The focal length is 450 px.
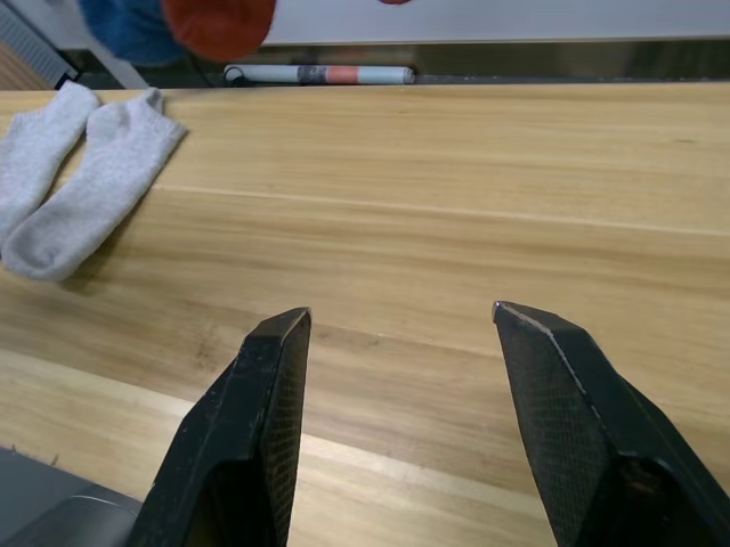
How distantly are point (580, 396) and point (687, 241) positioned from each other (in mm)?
215

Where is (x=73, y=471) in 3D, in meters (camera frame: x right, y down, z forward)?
(-0.169, 0.117, 0.256)

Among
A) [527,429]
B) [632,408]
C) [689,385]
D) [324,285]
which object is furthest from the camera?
[324,285]

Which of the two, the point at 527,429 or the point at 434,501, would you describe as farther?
the point at 434,501

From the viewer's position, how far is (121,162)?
1.196 feet

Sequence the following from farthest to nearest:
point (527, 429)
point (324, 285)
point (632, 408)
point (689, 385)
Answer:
point (324, 285), point (689, 385), point (527, 429), point (632, 408)

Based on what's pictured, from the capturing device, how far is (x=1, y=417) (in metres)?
0.286

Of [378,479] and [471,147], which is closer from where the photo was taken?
[378,479]

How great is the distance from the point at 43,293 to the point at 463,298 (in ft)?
0.996

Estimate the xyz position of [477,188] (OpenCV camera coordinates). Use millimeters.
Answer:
(68, -50, 272)

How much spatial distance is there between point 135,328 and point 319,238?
0.136 metres

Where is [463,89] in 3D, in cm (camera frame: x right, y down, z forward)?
(6.8, -12.6, 31.0)

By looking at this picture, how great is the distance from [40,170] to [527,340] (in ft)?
1.483

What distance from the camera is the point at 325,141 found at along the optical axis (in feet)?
1.064

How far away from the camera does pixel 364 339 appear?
24.6cm

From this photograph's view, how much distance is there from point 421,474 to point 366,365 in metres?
0.060

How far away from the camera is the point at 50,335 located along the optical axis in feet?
1.006

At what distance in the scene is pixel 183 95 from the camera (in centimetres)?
39.6

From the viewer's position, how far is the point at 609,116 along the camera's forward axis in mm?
272

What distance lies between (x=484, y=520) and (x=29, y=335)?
319 mm

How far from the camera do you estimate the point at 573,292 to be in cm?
23.1

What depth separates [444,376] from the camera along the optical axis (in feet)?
0.740
